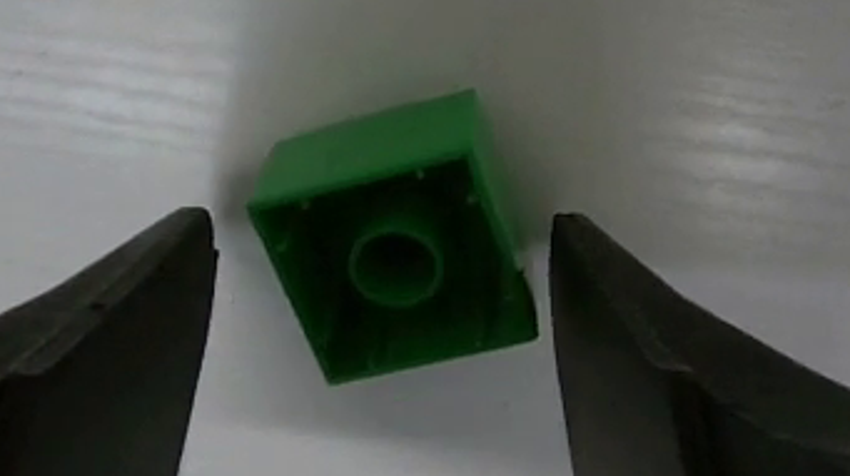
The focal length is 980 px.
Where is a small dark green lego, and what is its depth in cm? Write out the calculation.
Position in the image: (380, 218)
Edge pixels: (356, 120), (418, 364)
Apparent size = sqrt((418 - 356)^2 + (364 - 120)^2) = 252 px
Real size ≈ 3.6 cm
Depth = focal length * real size / apparent size = 980 * 3.6 / 252 = 14.0 cm
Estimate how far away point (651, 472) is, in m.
0.083
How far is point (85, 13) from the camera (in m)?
0.144
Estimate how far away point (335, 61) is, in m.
0.144
